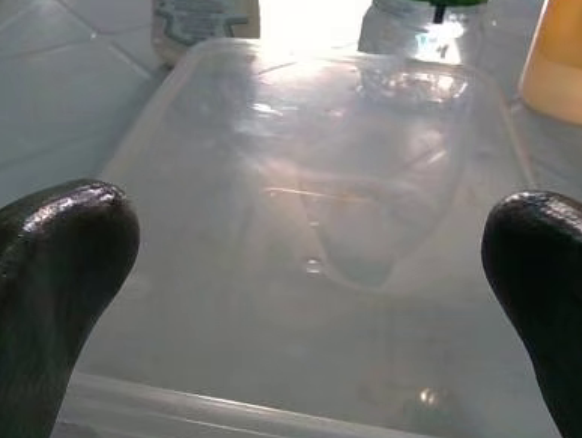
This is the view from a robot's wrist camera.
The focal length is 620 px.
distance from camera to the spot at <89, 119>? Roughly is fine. Close to 11 inches.
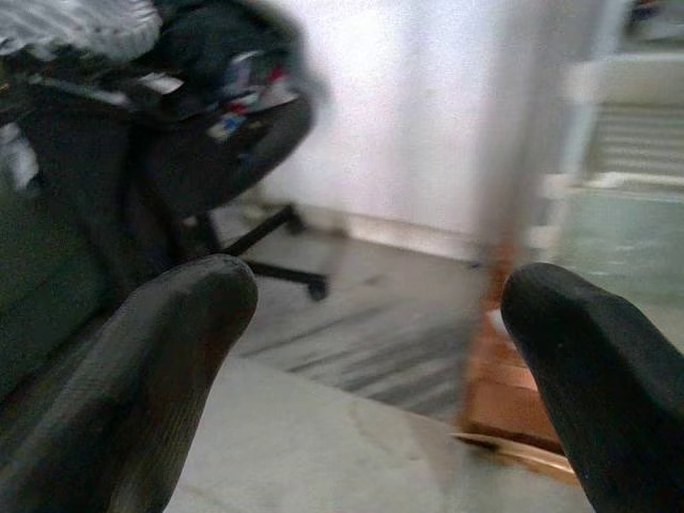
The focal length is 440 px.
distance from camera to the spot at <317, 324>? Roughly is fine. Close to 42 inches.
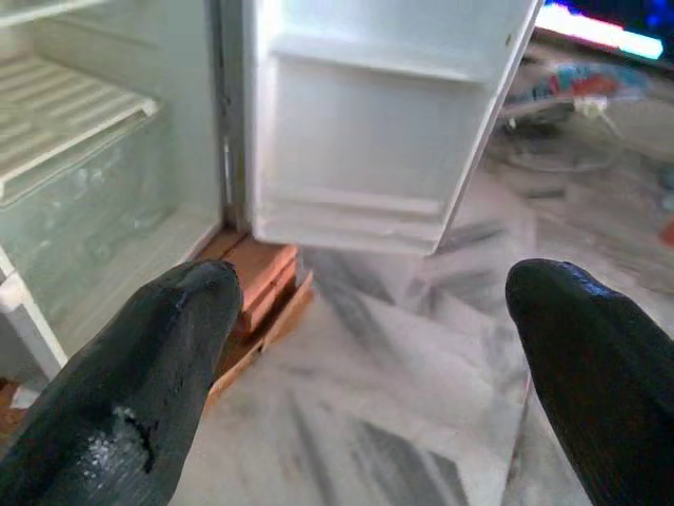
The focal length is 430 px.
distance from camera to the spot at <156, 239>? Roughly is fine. Close to 32 inches.
